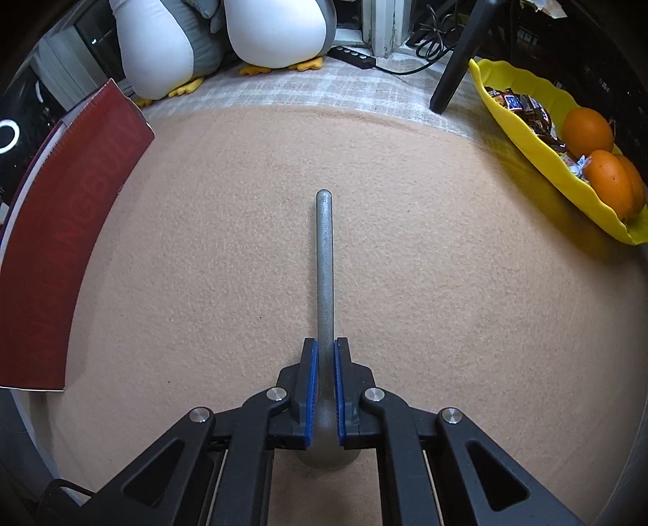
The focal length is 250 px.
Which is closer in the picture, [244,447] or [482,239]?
[244,447]

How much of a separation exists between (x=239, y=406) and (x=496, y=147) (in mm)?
283

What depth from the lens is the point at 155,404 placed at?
0.130m

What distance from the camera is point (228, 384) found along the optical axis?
13.1 centimetres

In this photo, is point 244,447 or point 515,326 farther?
point 515,326

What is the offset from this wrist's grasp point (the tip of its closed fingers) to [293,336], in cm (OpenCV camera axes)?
(-1.9, -0.6, 0.7)

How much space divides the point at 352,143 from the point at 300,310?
13.0 centimetres

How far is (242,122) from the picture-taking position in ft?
0.625

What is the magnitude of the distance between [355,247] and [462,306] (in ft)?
0.242

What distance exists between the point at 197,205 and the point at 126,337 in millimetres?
117

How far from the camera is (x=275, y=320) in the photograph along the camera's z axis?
139mm

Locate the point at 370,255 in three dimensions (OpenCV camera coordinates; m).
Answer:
(0.027, -0.015, 0.145)

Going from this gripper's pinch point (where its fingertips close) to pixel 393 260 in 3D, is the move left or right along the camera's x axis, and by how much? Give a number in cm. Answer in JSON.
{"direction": "right", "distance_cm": 3.9}

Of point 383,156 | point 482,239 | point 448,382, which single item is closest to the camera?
point 448,382

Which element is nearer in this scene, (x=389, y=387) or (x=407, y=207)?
(x=389, y=387)

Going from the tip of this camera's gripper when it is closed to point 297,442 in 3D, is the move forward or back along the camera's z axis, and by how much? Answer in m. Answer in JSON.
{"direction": "back", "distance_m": 0.068}

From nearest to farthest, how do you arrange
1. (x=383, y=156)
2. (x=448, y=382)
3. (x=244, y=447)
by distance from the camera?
(x=244, y=447), (x=448, y=382), (x=383, y=156)

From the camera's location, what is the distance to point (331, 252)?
14.2 centimetres

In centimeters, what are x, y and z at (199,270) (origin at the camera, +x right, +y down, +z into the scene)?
(-8.4, -0.7, 15.2)

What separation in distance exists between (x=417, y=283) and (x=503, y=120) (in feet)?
0.503

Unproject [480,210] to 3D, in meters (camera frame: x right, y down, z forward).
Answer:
(0.109, -0.050, 0.147)

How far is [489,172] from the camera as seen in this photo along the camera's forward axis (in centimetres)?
15.5

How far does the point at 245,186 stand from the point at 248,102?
4.91 inches

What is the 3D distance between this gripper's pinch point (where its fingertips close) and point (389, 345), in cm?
3.4

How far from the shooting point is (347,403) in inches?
2.88

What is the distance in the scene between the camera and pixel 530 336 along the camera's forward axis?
12.1 cm

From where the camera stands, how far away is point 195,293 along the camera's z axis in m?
0.148
